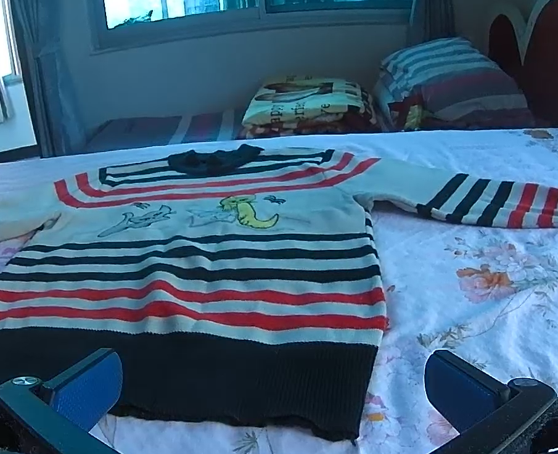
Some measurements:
The picture puts the point at (227,72) at a depth of 7.0 feet.
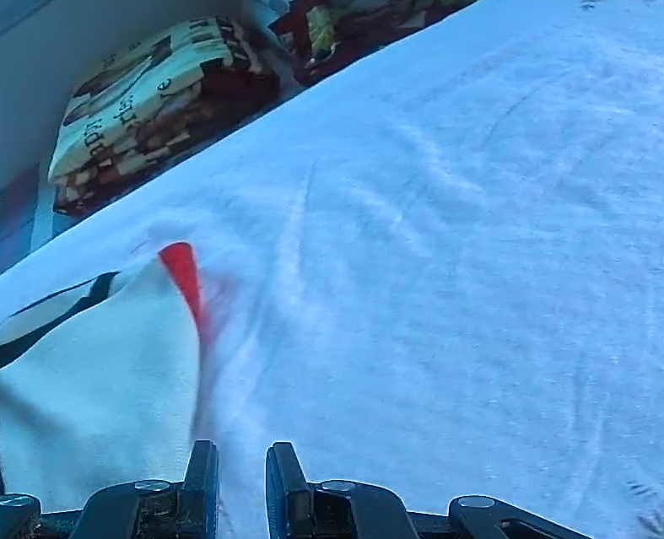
The picture puts the point at (167,107) at a depth of 3.8 feet.
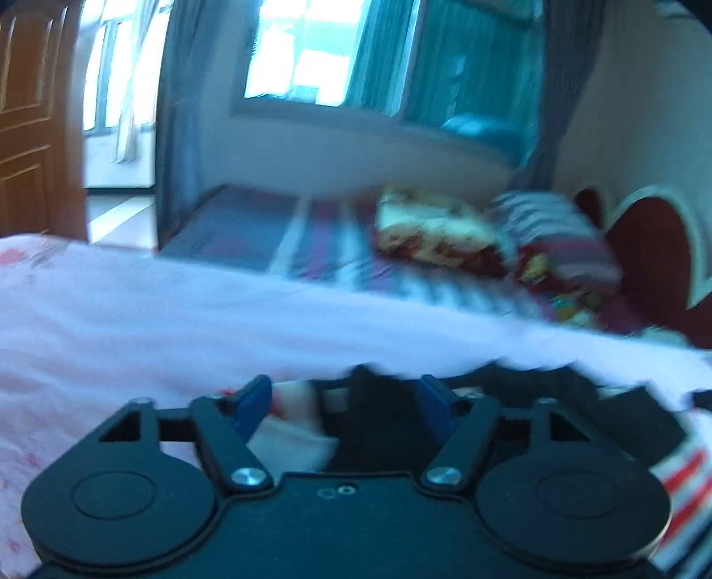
The picture puts the point at (330,63) at a depth of 4.7 feet.
